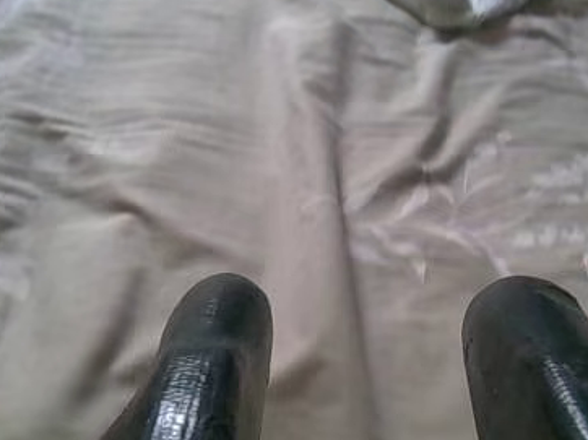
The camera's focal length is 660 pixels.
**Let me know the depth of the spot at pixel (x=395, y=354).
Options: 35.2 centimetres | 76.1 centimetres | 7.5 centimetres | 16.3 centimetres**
35.2 centimetres

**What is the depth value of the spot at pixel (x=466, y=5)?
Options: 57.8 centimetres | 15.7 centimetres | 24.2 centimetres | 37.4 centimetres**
57.8 centimetres

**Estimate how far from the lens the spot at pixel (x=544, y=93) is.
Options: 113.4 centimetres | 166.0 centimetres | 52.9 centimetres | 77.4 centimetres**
52.9 centimetres

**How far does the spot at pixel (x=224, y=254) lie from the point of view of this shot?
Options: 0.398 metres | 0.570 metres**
0.398 metres

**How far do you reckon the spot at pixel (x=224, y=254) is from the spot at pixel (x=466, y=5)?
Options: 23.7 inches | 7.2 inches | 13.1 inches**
13.1 inches

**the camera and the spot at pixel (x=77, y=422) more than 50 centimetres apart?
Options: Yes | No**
No

